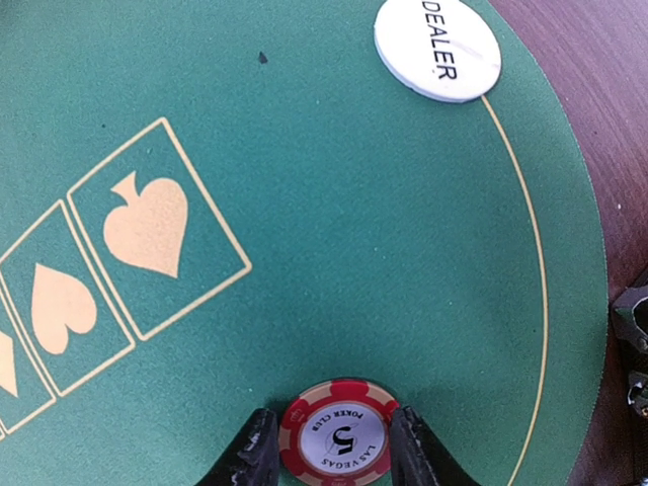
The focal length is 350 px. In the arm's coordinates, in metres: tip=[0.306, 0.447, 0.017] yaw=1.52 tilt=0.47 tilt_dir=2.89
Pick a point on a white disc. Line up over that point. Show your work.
White disc: pixel (437, 46)
Going straight down, the gripper lands at: (334, 425)
Gap right in the image ≈ 0.038 m
Gap up in the image ≈ 0.120 m
Image right, in the arm's axes = (cos(yaw), sin(yaw)) = (cos(1.52), sin(1.52)) = (0.051, 0.999)
Image up, in the arm's axes = (-sin(yaw), cos(yaw)) = (-0.999, 0.051)
Move = gap right × image right + gap up × image up = 0.038 × (0.051, 0.999) + 0.120 × (-0.999, 0.051) = (-0.118, 0.044) m
New position = tip + move = (0.306, 0.447) + (-0.118, 0.044) = (0.188, 0.491) m
Length of the move = √((-0.118)² + 0.044²) = 0.126 m
Lined up before the move (within 0.02 m)? 0.126 ≥ 0.02, so no
